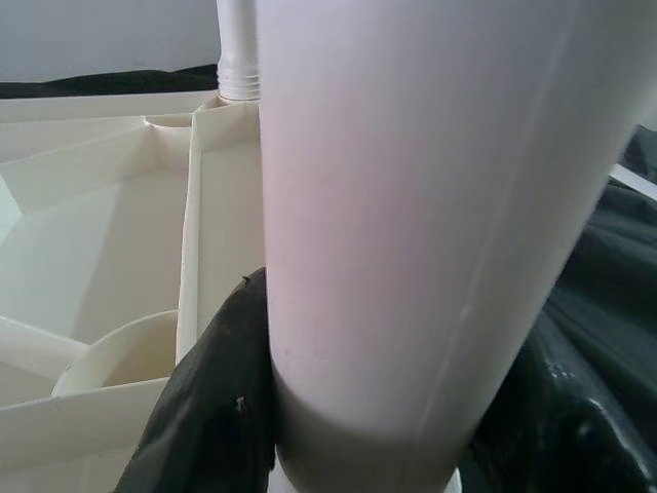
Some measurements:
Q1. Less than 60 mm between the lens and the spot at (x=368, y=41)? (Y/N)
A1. Y

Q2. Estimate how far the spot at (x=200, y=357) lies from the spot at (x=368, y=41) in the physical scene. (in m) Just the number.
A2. 0.047

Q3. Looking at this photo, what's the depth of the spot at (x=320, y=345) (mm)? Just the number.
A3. 54

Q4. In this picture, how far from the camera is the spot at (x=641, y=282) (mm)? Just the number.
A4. 237

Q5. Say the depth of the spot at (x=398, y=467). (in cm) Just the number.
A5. 6.2

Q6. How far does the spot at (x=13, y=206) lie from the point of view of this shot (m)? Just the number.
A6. 0.238

